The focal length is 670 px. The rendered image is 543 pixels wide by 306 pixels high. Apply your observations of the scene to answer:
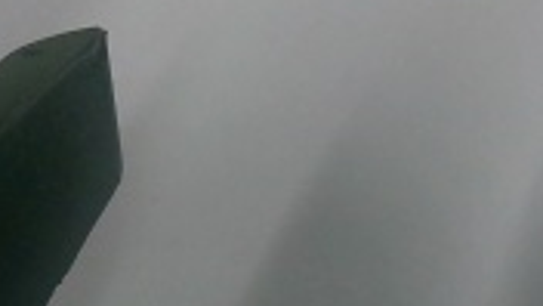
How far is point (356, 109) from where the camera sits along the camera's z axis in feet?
0.452

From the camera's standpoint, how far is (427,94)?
135mm

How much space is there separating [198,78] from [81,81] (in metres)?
0.057

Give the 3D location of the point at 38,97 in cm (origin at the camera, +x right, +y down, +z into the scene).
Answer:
(-2.7, -0.7, 8.3)

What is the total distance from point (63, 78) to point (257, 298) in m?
0.058

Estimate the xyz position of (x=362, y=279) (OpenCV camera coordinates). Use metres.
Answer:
(0.017, 0.023, 0.124)

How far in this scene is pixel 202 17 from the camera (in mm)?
156

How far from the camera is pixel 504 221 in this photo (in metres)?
0.122

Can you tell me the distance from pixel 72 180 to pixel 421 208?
0.065 m

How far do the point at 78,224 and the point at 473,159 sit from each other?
2.90 inches

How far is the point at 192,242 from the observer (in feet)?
0.443

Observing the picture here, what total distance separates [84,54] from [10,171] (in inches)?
0.90

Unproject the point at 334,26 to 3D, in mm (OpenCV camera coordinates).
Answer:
(14, -28, 147)

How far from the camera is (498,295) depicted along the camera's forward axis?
0.386 feet

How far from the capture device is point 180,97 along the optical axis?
14.9 cm

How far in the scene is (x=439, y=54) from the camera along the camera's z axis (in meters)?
0.138

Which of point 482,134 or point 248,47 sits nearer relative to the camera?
point 482,134

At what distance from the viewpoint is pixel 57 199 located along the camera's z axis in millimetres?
87

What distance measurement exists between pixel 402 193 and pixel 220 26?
0.190 feet
